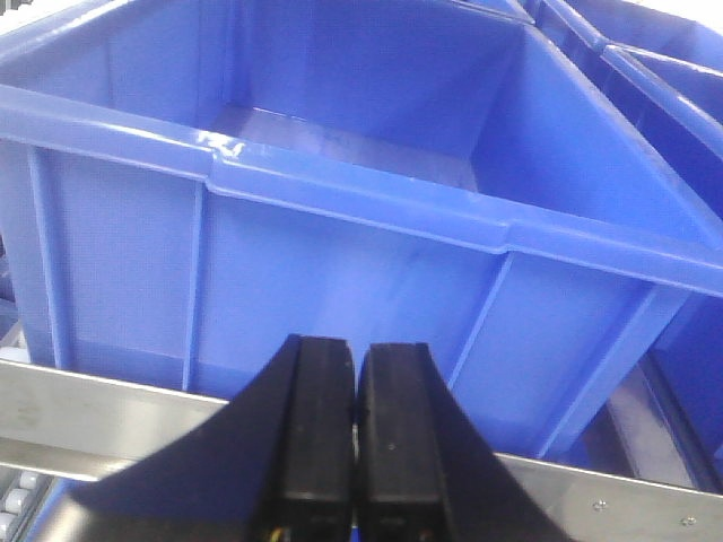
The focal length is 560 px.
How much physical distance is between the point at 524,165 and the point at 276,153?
345 mm

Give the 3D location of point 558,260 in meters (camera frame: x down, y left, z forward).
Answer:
(0.006, -0.095, 0.253)

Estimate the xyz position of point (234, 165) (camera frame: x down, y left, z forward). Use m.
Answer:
(-0.031, 0.044, 0.219)

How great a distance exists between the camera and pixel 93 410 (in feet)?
0.992

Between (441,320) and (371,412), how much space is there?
19.5 cm

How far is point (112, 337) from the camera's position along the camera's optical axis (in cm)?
29.8

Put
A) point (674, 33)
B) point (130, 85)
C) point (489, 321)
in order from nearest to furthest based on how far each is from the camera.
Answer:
point (489, 321) < point (130, 85) < point (674, 33)

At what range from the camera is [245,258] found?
264 mm

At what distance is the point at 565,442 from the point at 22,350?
1.034ft

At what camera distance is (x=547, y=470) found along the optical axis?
293mm

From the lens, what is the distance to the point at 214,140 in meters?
0.226

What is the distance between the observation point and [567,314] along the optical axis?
0.277 metres

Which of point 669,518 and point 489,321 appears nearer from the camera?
point 489,321

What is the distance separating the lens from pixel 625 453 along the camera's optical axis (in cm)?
35.1

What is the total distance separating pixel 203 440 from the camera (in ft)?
0.257

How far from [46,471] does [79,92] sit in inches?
8.64

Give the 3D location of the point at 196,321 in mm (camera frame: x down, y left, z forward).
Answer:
(38, 77, 287)

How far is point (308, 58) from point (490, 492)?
63.3 centimetres

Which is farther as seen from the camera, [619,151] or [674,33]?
[674,33]

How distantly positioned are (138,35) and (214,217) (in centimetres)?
20.7

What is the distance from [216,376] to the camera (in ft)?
1.026

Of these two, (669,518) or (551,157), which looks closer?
(669,518)

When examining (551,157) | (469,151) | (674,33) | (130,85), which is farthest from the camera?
(674,33)
